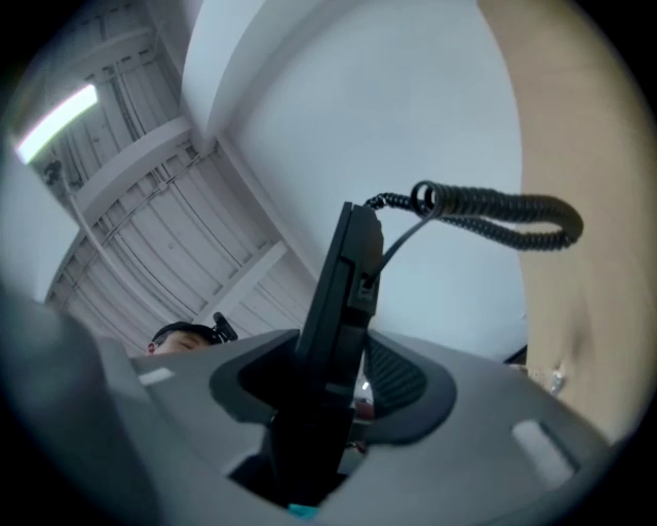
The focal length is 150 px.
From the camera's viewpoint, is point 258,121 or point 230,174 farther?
point 230,174

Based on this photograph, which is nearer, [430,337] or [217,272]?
[217,272]

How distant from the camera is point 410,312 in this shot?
1514mm

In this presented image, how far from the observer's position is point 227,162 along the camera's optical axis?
119.0 centimetres

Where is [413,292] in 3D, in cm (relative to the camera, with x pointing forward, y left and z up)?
(124.5, -71.8, -30.1)

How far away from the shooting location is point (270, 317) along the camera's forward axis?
1.868 m

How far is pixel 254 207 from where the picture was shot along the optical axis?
1421 mm

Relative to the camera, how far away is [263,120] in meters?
0.779

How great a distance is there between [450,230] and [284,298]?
6.373ft

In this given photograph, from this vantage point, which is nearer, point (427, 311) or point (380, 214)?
point (380, 214)

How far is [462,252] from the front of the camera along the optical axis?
2.414ft

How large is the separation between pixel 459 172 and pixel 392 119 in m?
0.359

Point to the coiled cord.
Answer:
[493,215]

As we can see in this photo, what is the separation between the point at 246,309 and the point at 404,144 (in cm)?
202.7

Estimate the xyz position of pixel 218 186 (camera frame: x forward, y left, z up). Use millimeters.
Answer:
(1310, 1163, 737)

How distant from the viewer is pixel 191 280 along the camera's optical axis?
1.208 m

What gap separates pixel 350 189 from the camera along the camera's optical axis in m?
0.887

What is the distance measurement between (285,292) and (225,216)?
1192 mm
